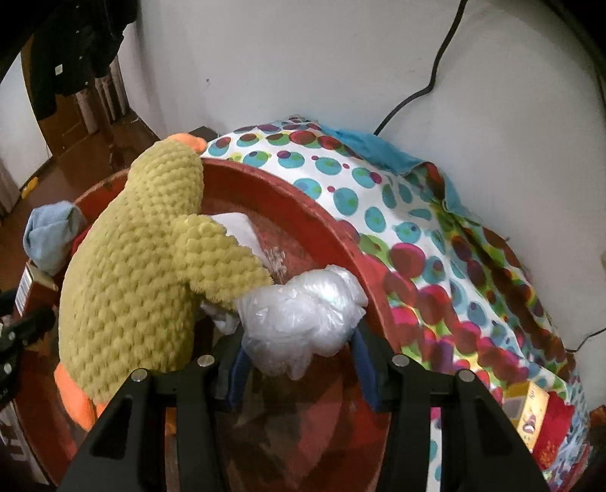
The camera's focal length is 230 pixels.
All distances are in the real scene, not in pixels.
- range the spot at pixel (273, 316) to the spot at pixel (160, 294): 51 mm.
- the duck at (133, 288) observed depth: 78 mm.
